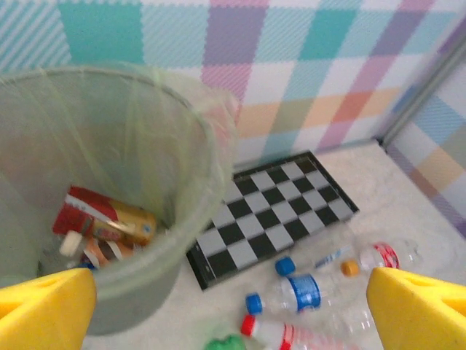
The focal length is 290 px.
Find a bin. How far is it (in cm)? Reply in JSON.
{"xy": [140, 135], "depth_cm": 38.4}
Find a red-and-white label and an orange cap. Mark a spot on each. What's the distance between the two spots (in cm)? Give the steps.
Red-and-white label: at (386, 251), depth ≈ 51.7 cm
Orange cap: at (350, 269), depth ≈ 50.4 cm
Difference in the image plane ≈ 7.6 cm
Depth difference = 51.7 - 50.4 = 1.3 cm
Distance = sqrt(difference in the image plane^2 + depth difference^2) = sqrt(7.6^2 + 1.3^2) = 7.7 cm
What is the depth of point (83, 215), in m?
0.401
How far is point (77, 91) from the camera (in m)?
0.342
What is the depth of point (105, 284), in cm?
19.8
